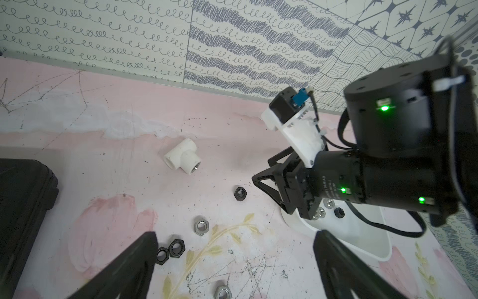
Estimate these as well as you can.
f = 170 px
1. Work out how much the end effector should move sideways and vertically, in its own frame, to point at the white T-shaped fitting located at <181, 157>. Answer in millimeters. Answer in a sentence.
In the end effector's frame, pointing the fingers straight at the white T-shaped fitting located at <181, 157> calls for a shift of 105 millimeters left and 77 millimeters down.
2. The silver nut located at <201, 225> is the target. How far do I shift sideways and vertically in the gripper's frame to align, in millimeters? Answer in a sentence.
To center the silver nut located at <201, 225> on the tool axis, the gripper moves 61 millimeters left and 164 millimeters down.
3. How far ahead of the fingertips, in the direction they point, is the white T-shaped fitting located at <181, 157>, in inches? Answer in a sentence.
In the pointing direction, the distance still to close between the jaws and the white T-shaped fitting located at <181, 157> is 8.5 inches.
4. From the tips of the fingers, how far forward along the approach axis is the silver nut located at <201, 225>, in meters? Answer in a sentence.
Counting only the direction the gripper points, the silver nut located at <201, 225> is ahead of the jaw tips by 0.143 meters.
